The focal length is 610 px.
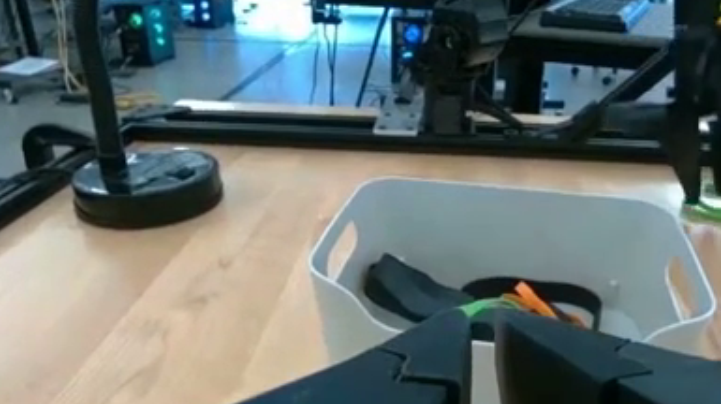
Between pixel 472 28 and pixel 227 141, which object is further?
pixel 227 141

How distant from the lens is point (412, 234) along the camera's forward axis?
414mm

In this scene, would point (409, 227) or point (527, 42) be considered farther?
point (527, 42)

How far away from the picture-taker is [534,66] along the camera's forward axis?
1220mm

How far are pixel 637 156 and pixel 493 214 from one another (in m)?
0.349

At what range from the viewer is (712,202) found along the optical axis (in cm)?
55.6

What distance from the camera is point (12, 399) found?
34.2 centimetres

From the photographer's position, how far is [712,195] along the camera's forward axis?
22.36 inches

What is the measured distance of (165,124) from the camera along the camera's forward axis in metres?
0.738

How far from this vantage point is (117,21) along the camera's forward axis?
4.537 m

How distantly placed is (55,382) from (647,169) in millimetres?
580

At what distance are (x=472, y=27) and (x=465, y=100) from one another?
8.9cm

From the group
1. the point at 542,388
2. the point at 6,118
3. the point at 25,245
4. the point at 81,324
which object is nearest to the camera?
the point at 542,388

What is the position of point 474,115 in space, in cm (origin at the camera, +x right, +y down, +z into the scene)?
(13.9, -10.5, 72.7)

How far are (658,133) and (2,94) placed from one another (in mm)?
4487

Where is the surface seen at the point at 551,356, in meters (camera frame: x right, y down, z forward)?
(0.023, 0.019, 0.071)

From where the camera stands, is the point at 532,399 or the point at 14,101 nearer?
the point at 532,399

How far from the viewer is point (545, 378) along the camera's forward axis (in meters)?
0.073

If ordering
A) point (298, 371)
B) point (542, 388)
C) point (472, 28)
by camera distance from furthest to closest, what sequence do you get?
point (472, 28) > point (298, 371) > point (542, 388)

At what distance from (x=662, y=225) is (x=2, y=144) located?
3.575 metres

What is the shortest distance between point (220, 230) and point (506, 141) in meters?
0.337

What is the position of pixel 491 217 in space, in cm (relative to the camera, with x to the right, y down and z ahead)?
(8.8, 1.1, 40.1)

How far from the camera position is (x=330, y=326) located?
12.32 inches
